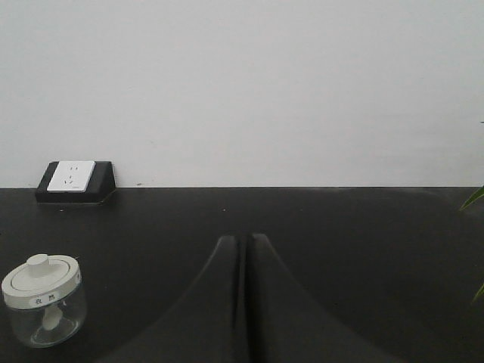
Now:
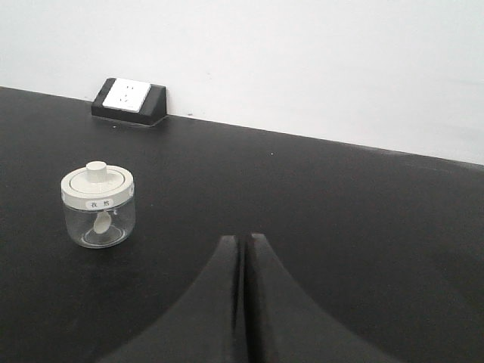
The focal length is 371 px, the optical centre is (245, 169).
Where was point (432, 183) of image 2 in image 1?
[377, 212]
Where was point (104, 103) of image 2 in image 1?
[49, 188]
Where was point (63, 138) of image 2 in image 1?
[7, 232]
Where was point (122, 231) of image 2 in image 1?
[75, 321]
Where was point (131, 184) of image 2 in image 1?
[77, 272]
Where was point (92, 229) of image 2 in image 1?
[41, 327]
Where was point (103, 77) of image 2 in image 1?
[45, 162]
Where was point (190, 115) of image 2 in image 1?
[139, 185]
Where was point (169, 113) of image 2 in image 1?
[117, 186]
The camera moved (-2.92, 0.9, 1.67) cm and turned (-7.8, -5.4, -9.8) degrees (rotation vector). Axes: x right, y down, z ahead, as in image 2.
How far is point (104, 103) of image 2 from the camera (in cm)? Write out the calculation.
In image 1: (49, 188)
Lens distortion: small
With the camera's turn undone = (49, 188) rotated by (7.8, 5.4, 9.8) degrees = (94, 108)
Parallax in x = 94 − 104 = -10 px
Pixels from centre = 94 − 245 = -151 px
Depth = (focal length × move right − pixels from centre × move ahead) ÷ parallax = (371 × (-2.92) − (-151) × 1.67) ÷ (-10) = (-1083.32 − (-252.17)) ÷ (-10) = -831.15 ÷ (-10) = 83.1 cm
